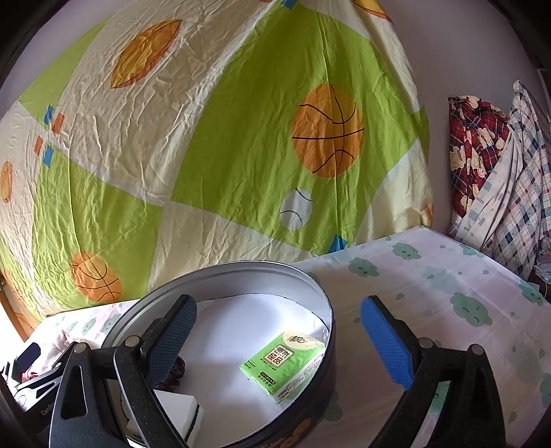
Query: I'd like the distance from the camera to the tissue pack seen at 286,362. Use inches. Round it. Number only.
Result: 6
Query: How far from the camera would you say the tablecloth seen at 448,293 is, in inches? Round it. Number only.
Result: 8
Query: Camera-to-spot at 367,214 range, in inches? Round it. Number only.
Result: 15
